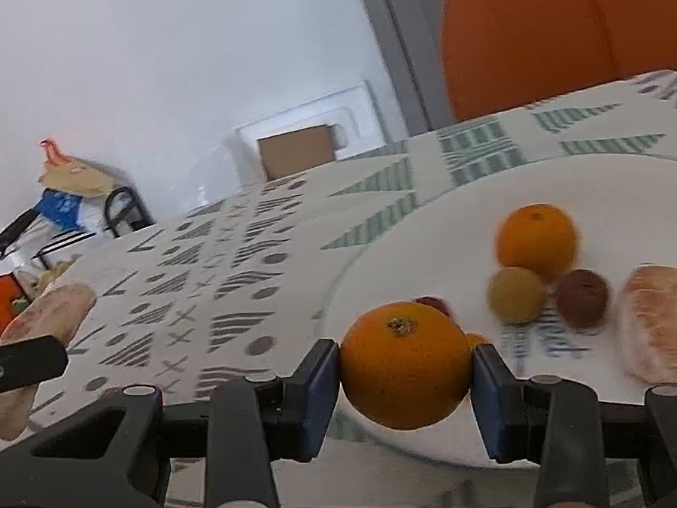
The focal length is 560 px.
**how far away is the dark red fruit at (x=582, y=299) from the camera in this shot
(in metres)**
about 0.233 m

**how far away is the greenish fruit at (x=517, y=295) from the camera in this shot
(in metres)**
about 0.247 m

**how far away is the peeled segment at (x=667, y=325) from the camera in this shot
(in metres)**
about 0.201 m

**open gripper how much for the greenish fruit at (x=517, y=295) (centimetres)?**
about 2.8 cm

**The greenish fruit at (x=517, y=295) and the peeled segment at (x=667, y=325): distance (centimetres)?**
about 7.0 cm

